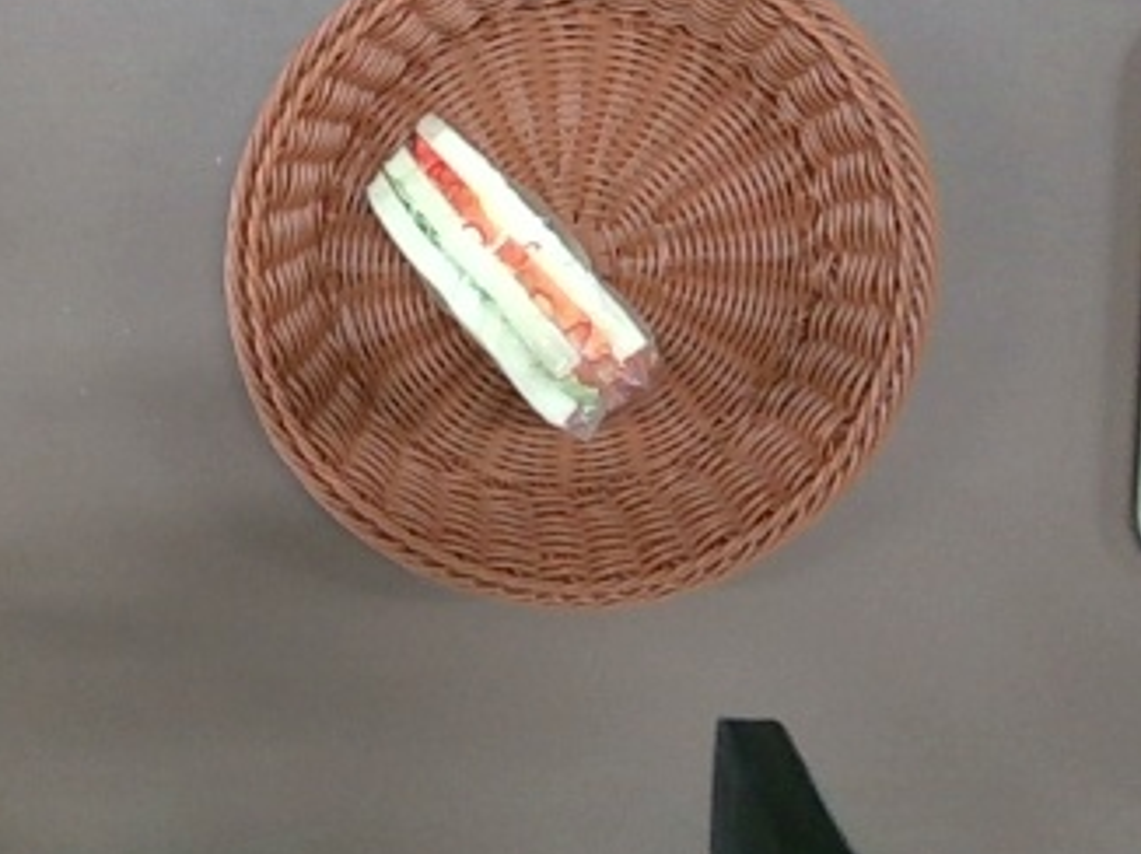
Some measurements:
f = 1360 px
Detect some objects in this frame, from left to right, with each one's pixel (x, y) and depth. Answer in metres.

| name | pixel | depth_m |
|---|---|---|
| wrapped sandwich | [481, 246] | 0.534 |
| plastic-wrapped bread | [554, 400] | 0.497 |

